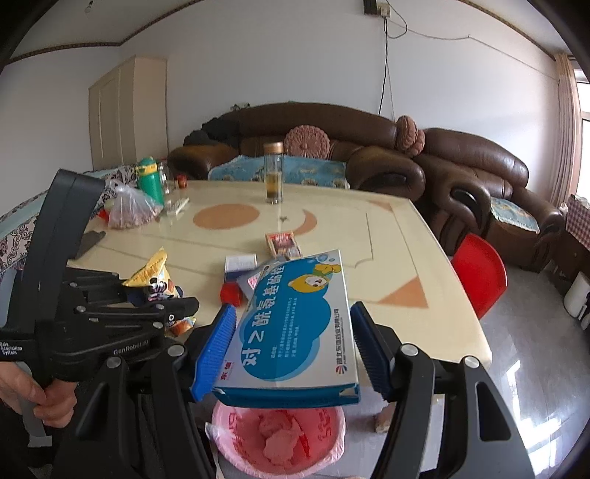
The camera's distance to the surface at <435, 346> comes out to 28 centimeters.
From the look of it, the surface at <301, 359> is 8 centimeters from the camera.
A string stretched from the surface at <435, 346> to the surface at <472, 144> would measure 207 centimeters.
Subtracting the depth of the surface at <340, 241> from that of the surface at <368, 215> gives 15 centimeters.
